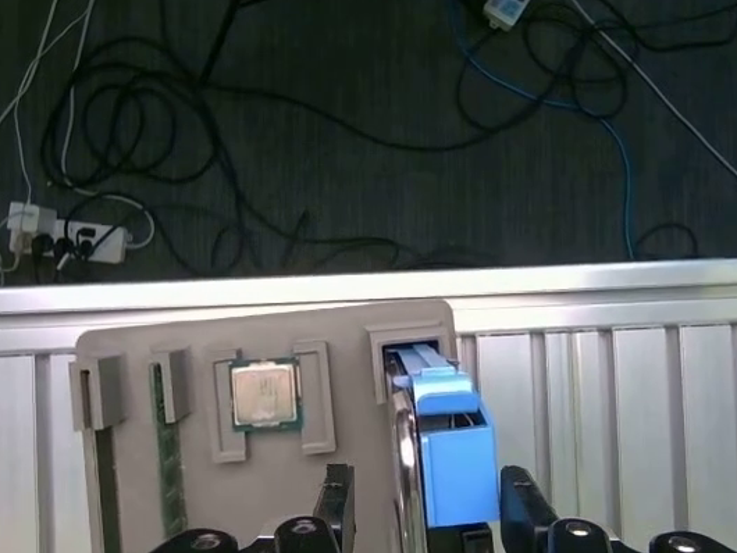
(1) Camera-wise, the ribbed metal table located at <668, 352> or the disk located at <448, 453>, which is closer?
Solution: The disk
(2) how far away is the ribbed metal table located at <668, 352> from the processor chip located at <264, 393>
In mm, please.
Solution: 227 mm
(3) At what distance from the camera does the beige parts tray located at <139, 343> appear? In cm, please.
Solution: 30.2 cm
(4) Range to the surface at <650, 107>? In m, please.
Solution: 1.107 m
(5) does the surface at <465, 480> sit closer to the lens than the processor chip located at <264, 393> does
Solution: Yes
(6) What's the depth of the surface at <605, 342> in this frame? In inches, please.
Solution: 12.1 in
